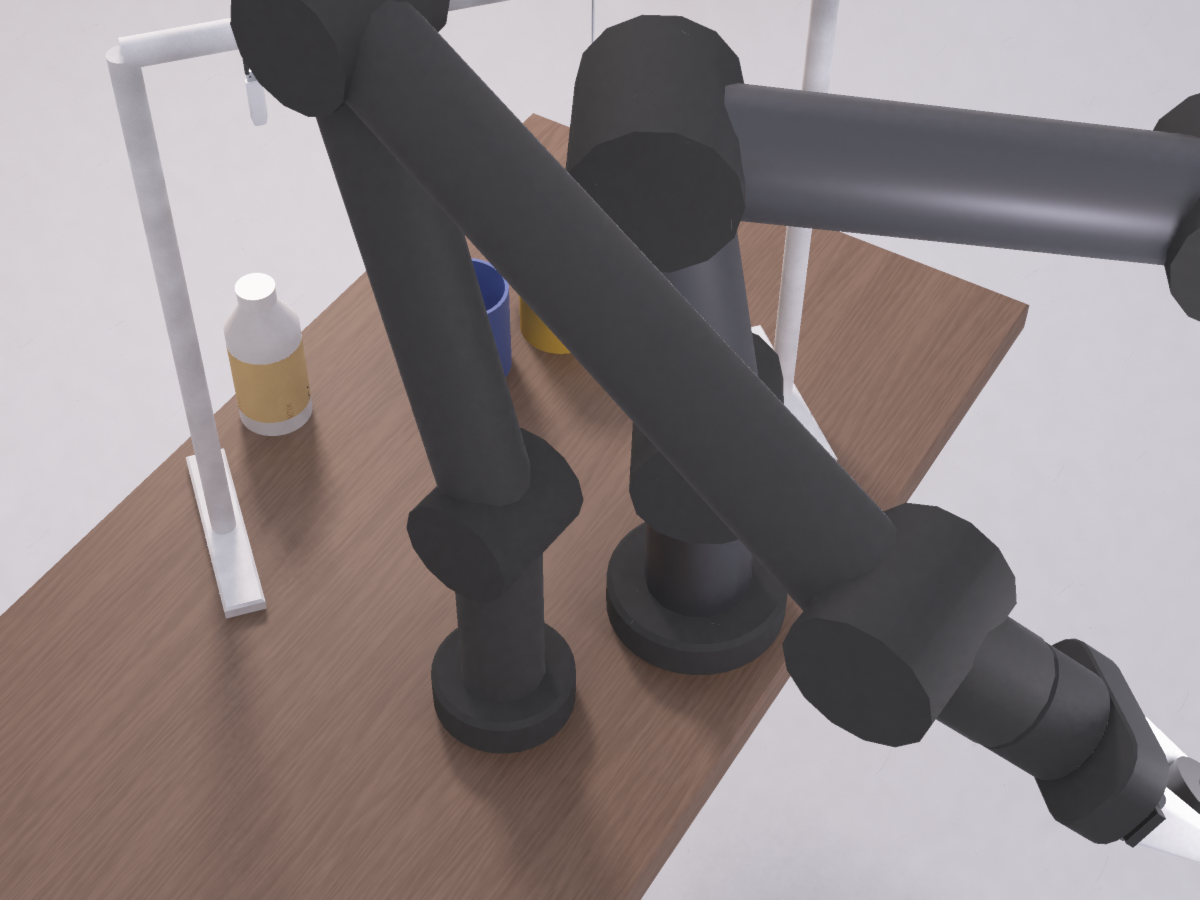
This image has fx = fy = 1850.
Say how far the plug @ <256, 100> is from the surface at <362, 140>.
0.20 m
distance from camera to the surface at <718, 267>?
1.08 m
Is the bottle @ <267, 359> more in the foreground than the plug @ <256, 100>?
Nope
